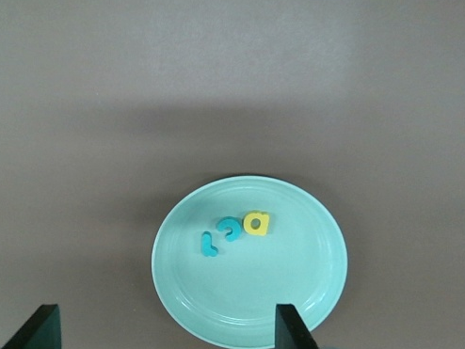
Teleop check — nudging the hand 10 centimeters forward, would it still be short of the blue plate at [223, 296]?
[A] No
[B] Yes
B

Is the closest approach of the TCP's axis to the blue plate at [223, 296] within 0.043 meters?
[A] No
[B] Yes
A

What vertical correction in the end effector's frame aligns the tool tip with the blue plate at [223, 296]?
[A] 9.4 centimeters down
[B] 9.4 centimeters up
A

